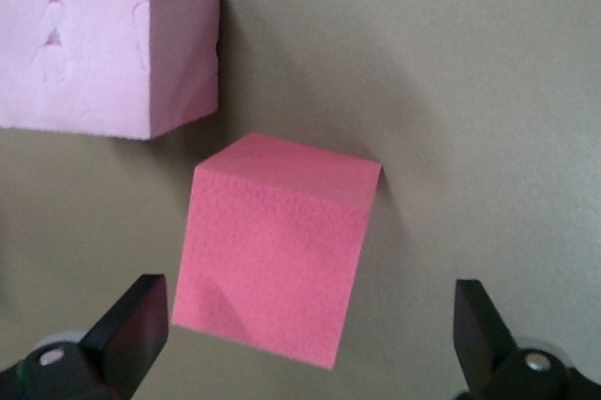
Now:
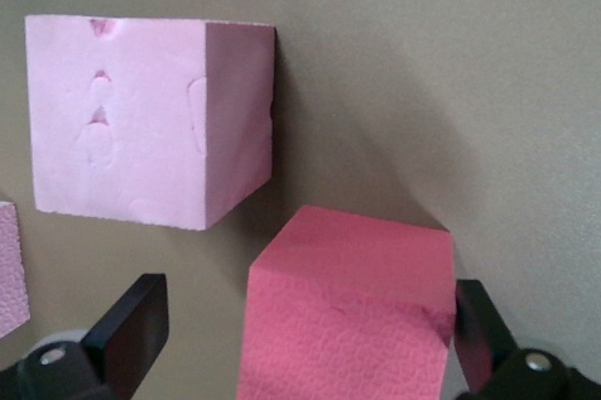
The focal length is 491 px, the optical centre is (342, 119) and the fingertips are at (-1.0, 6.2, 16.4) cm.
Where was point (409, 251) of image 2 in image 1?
[339, 170]
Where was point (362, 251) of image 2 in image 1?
[295, 166]
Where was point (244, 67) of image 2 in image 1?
[188, 1]
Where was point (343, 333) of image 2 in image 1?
[272, 227]
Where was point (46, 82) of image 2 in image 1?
[4, 7]
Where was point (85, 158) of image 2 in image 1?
[41, 77]
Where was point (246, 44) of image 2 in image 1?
out of view
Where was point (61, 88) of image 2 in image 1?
[18, 13]
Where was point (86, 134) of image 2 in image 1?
[41, 55]
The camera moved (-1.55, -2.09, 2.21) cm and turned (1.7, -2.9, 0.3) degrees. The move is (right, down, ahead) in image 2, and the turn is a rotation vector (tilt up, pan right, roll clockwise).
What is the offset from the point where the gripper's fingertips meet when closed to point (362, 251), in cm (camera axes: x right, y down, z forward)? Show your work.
In image 1: (295, 166)
Lens distortion: small
Corrected for the turn = (295, 166) rotated by (-1.7, 2.9, -0.3) degrees = (320, 181)
Shift in y = 181 - 251 = -70 px
Pixels from centre = 181 - 119 = 62 px
Depth = (focal length * move down - pixels from centre * move ahead) / shift = (491 * (-2.09) - 62 * 2.21) / (-70) = (-1026.19 - 137.02) / (-70) = -1163.21 / (-70) = 16.6 cm
Right of the camera = (x - centre x) * depth / focal length = (362 - 342) * 16.6 / 491 = 0.7 cm
Down from the camera = (y - centre y) * depth / focal length = (251 - 119) * 16.6 / 491 = 4.5 cm
Offset = (right, down, depth) - fingertips = (0.7, 4.5, 16.6) - (-1.0, 6.2, 16.4) = (1.7, -1.7, 0.2) cm
Between the fingers? maybe
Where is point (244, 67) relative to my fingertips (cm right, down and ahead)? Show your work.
In image 1: (188, 1)
Lens distortion: small
Corrected for the turn = (188, 1) rotated by (-1.7, 2.9, -0.3) degrees = (215, 19)
Shift in y = 19 - 67 = -48 px
Pixels from centre = 19 - 119 = -100 px
Depth = (focal length * move down - pixels from centre * move ahead) / shift = (491 * (-2.09) - (-100) * 2.21) / (-48) = (-1026.19 - (-221)) / (-48) = -805.19 / (-48) = 16.8 cm
Right of the camera = (x - centre x) * depth / focal length = (244 - 342) * 16.8 / 491 = -3.4 cm
Down from the camera = (y - centre y) * depth / focal length = (67 - 119) * 16.8 / 491 = -1.8 cm
Offset = (right, down, depth) - fingertips = (-3.4, -1.8, 16.8) - (-1.0, 6.2, 16.4) = (-2.4, -8.0, 0.4) cm
Between the fingers? no
